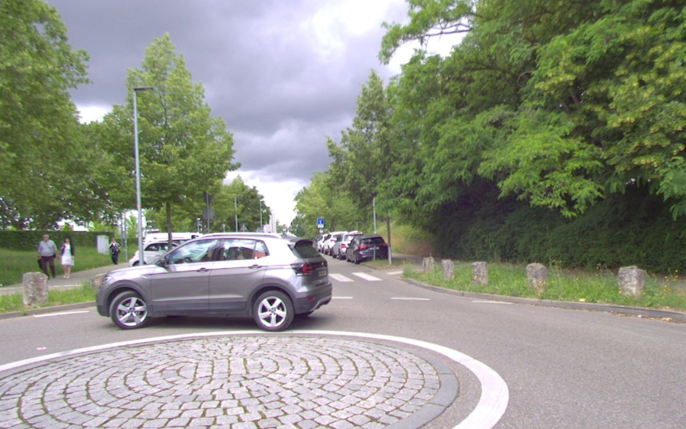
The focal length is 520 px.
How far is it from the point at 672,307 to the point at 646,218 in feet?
20.0

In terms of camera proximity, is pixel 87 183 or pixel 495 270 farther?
pixel 87 183

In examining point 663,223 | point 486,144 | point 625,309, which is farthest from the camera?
point 486,144

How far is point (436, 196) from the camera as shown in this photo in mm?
21021

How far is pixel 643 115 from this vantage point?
394 inches

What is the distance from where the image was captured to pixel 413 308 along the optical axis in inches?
402

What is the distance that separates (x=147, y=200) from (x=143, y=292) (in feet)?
41.0

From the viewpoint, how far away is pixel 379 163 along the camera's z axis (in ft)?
77.3

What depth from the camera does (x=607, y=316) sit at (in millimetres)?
8473

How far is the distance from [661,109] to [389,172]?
1443 centimetres

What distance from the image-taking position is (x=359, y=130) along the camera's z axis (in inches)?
979

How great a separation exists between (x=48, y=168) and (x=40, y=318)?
1455 inches

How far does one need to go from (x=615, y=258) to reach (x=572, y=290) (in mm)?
4498

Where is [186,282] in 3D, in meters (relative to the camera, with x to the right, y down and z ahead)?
(-2.56, 1.08, 8.71)

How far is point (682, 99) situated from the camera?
967cm

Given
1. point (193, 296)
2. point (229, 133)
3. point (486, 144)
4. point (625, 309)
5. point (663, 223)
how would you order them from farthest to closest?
point (229, 133)
point (486, 144)
point (663, 223)
point (625, 309)
point (193, 296)

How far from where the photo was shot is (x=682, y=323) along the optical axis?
24.9ft

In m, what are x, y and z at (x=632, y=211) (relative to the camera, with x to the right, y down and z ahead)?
(8.38, -0.07, 14.49)

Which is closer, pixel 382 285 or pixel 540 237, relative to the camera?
pixel 382 285

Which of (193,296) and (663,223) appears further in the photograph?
(663,223)

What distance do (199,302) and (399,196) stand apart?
14598 mm

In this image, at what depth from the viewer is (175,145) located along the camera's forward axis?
840 inches

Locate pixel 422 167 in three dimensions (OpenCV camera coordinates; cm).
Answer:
(349, -200, 2243)
